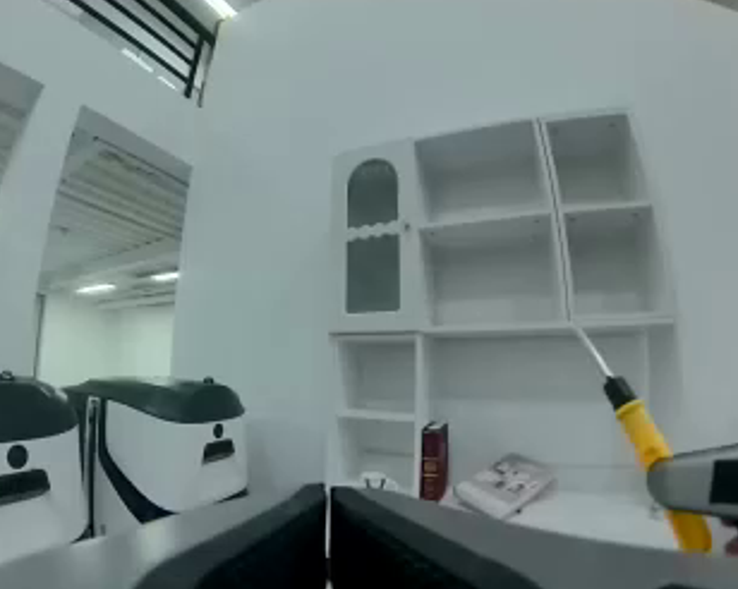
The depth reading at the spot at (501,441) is 3.7 ft.
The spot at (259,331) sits 5.3 ft from the camera.
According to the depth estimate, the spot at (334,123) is 5.5 ft from the camera.
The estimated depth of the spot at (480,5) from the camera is 4.8 ft.
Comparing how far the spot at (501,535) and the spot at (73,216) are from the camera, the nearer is the spot at (501,535).
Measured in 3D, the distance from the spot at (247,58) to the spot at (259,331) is 6.2 ft.
